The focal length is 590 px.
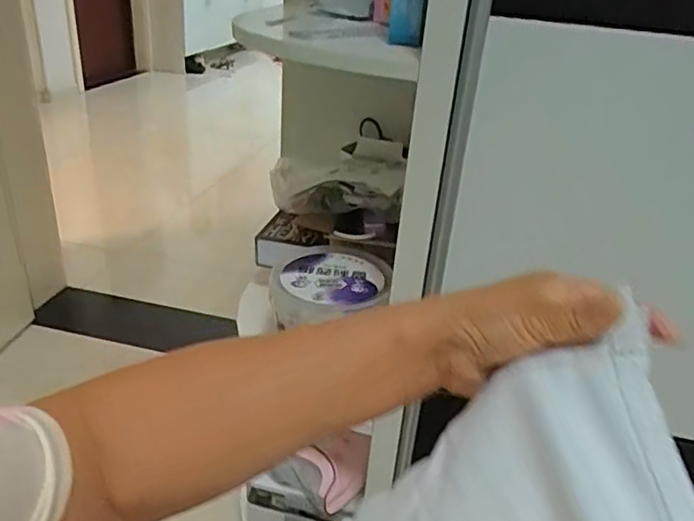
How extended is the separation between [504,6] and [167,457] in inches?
18.97

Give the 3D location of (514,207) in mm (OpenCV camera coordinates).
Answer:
(193, -62, 686)

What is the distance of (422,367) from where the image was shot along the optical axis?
0.346 m

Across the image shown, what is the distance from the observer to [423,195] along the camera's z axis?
658mm

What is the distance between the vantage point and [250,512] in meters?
1.062

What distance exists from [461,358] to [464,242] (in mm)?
371

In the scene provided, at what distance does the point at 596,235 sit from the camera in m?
0.712

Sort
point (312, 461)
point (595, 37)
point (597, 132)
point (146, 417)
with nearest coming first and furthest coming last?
point (146, 417) → point (595, 37) → point (597, 132) → point (312, 461)

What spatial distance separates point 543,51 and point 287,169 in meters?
0.531

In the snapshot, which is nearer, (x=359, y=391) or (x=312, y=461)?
(x=359, y=391)

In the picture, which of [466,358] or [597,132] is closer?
[466,358]

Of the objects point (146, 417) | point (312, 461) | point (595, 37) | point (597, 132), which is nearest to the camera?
point (146, 417)

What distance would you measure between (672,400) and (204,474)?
2.223ft

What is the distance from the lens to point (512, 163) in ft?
2.143

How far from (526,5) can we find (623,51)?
114mm

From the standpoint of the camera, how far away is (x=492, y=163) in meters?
0.648

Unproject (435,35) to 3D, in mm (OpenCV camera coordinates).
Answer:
(84, -215, 569)

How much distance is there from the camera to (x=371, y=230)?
3.035 ft

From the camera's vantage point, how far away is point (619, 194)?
68.4cm

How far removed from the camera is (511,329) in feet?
1.085

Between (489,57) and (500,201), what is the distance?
168 mm

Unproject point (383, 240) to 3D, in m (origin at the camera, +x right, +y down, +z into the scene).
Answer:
(0.057, -0.031, 0.920)

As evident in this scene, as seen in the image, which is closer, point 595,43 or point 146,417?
point 146,417
